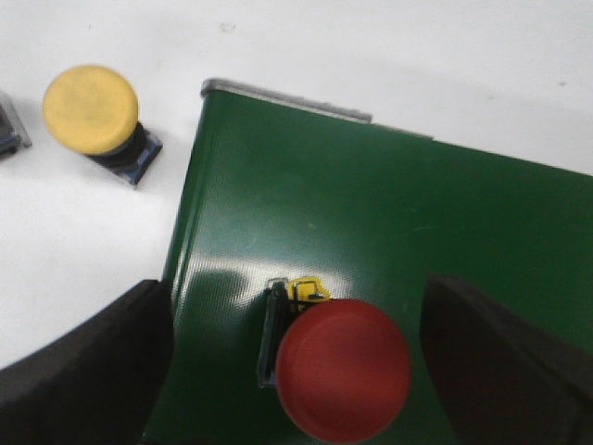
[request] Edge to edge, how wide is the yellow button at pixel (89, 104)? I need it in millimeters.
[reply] about 38 millimeters
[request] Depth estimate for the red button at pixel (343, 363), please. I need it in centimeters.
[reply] about 11.8 centimeters
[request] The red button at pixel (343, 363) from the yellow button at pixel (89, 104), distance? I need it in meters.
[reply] about 0.150 meters
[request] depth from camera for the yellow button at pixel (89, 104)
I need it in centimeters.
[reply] about 19.3 centimeters
